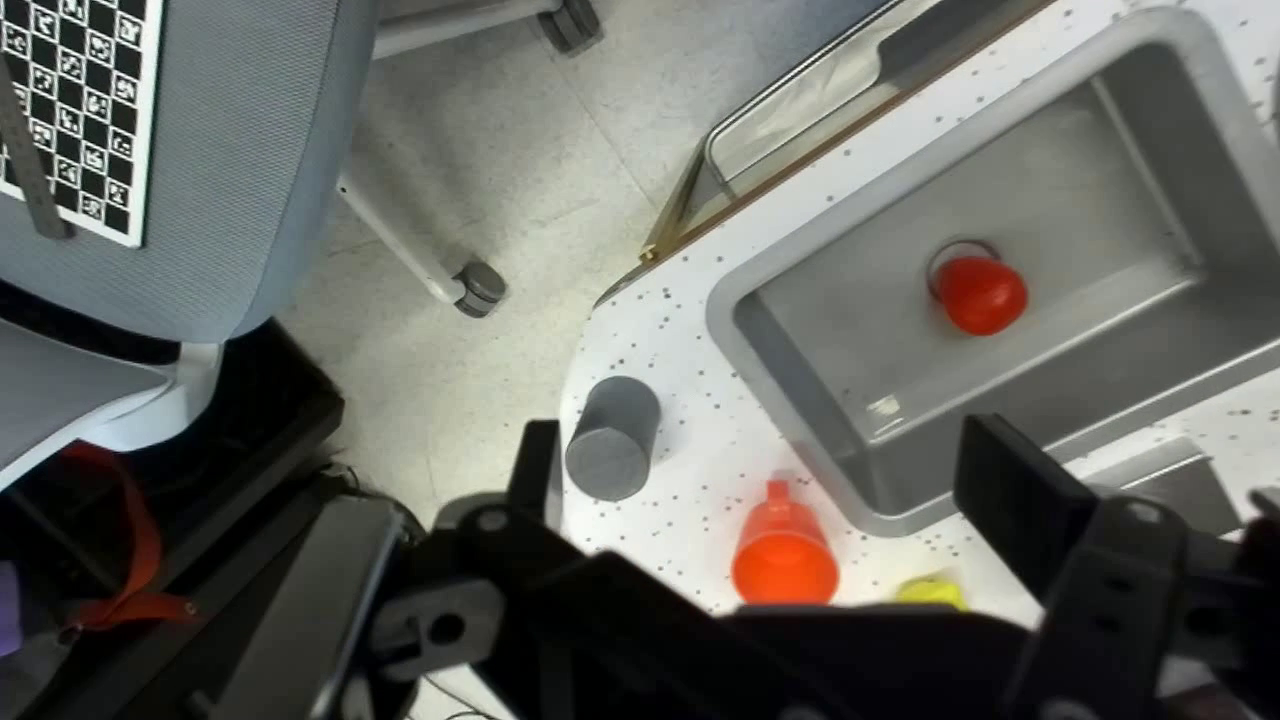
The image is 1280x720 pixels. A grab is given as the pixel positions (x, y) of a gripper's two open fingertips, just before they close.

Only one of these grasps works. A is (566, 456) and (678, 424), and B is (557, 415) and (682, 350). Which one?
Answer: A

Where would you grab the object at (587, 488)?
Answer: [[560, 413], [675, 457]]

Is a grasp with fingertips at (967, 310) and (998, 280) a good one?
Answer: No

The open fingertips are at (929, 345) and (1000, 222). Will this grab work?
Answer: Yes

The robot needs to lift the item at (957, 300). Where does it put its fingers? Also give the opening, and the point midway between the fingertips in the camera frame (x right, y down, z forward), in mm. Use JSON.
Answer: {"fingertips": [[930, 324], [1023, 251]], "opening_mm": 62, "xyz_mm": [191, -41, 417]}

